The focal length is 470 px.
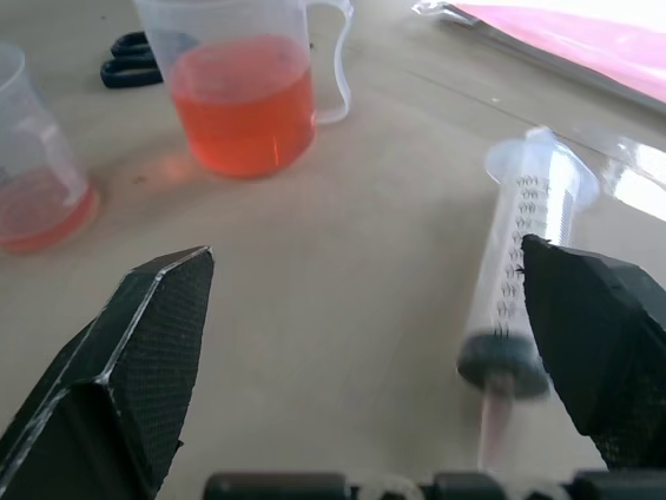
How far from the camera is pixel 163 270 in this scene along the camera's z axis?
0.251 ft

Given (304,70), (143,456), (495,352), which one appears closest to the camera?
(143,456)

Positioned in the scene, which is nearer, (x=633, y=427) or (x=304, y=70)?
(x=633, y=427)

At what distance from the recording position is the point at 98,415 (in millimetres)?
60

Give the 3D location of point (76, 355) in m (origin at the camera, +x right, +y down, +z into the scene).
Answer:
(-0.035, 0.014, 0.062)

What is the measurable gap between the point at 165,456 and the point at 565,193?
22.5cm

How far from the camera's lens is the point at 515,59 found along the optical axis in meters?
0.361

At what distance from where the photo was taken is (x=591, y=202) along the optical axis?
0.261m

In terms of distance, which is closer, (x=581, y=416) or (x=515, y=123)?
(x=581, y=416)

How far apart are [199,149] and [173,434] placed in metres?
0.226

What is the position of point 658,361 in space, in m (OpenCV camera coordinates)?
(0.044, 0.015, 0.064)

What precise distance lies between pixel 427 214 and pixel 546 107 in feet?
0.452

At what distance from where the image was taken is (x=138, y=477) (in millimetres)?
66

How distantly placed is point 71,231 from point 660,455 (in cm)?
28.7

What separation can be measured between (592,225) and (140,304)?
0.246m

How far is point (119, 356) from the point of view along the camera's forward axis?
0.061m

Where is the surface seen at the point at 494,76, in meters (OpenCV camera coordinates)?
(0.121, -0.131, 0.352)

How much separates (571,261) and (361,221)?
0.182 metres

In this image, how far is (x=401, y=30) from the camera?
40.1 cm

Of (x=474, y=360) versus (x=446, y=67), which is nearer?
(x=474, y=360)

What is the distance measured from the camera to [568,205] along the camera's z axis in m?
0.234

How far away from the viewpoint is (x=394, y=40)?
391 millimetres

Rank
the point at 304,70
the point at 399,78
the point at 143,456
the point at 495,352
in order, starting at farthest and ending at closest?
1. the point at 399,78
2. the point at 304,70
3. the point at 495,352
4. the point at 143,456
